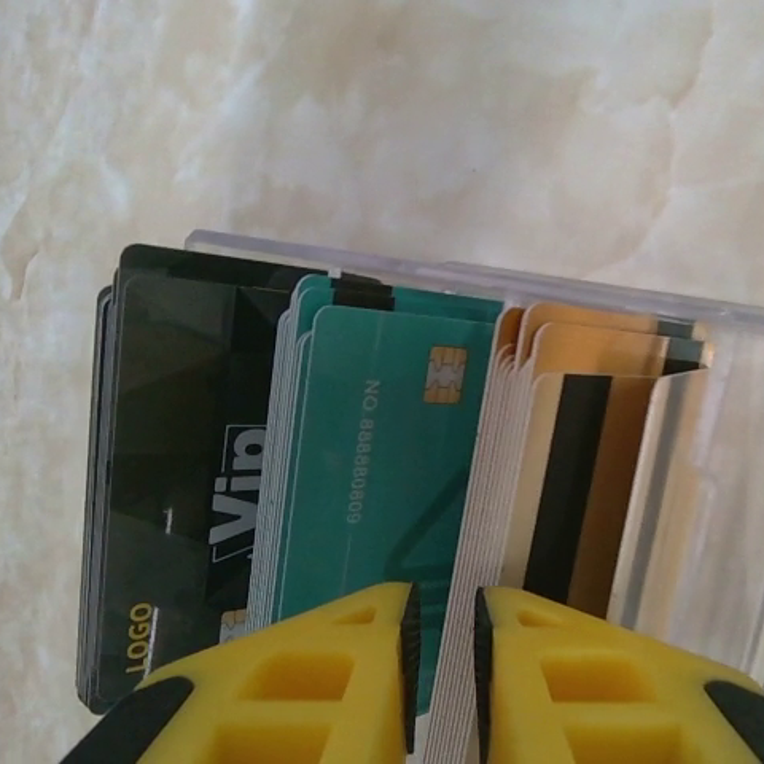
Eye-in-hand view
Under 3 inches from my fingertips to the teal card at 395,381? Yes.
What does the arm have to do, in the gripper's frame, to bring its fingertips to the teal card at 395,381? Left 0.4 inches; up 0.9 inches; forward 1.3 inches.
